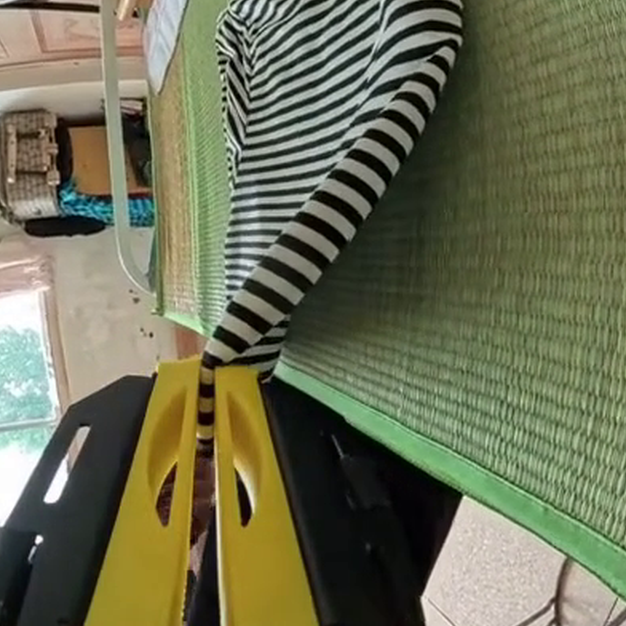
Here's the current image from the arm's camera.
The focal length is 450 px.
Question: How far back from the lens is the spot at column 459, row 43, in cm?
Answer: about 22.0cm

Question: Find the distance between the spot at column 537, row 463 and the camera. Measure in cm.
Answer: about 20.1cm

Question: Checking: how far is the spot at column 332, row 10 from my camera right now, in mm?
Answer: about 313mm

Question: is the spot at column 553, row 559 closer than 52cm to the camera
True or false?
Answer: false

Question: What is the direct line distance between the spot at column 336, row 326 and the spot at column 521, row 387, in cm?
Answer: about 16.9cm

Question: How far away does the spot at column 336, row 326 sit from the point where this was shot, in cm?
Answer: about 35.7cm

